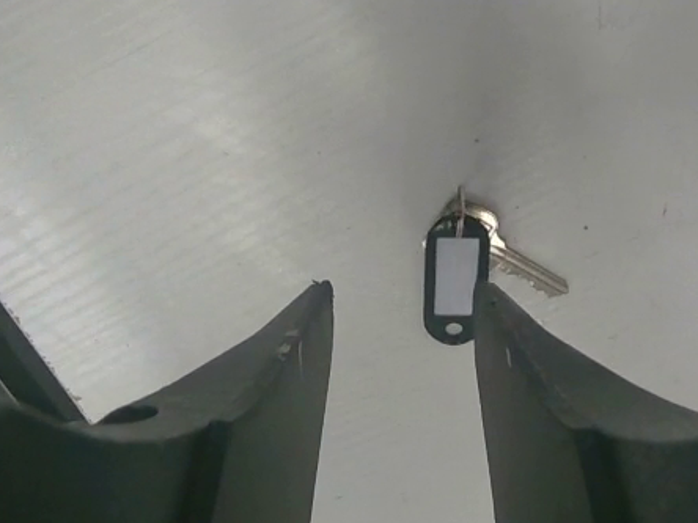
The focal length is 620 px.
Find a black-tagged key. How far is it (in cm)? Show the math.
Position in the image: (456, 258)
Edges: (425, 277), (482, 281)
Span in pixels = √((482 - 425)² + (281 - 277)²) = 57 px
True span ≈ 1.9 cm
Distance = focal length · true span / span in pixels = 620 · 1.9 / 57 = 20.7 cm
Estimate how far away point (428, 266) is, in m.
0.210
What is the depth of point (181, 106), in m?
0.195
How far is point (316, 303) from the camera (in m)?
0.129
